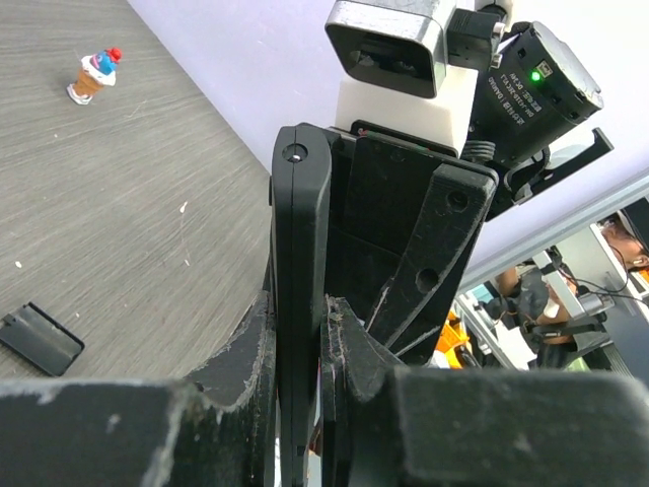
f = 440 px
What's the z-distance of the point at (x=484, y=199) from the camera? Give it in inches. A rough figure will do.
Maybe 6 inches.
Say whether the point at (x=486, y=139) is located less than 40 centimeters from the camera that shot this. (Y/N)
Y
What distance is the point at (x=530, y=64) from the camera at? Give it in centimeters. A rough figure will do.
Depth: 21 centimeters.
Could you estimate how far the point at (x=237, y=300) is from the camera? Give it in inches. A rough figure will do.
22 inches.
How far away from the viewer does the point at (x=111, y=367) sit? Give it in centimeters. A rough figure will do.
Estimated at 37 centimeters.
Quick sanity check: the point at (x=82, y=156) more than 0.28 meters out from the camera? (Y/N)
Y
